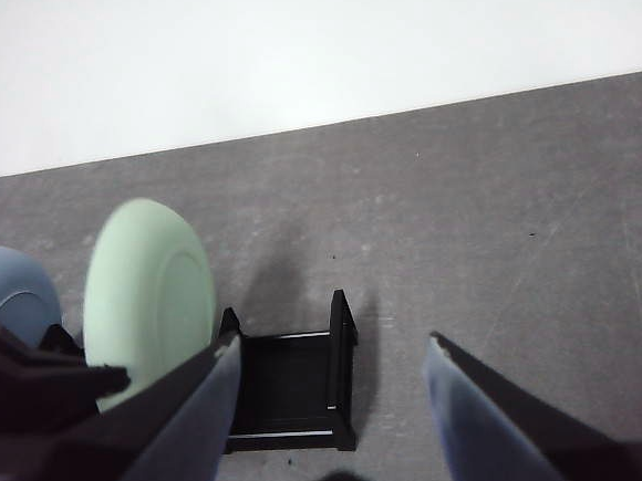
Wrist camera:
i need the depth for the surface at (594, 46) 70.3 cm
Estimate depth: the green plate at (149, 295). (Use "can't see it" if it's out of view.) 34.4 cm
Any idea how far the surface at (210, 296) is from the surface at (612, 132)? 54.6 cm
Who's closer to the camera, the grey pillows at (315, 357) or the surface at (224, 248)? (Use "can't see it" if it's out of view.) can't see it
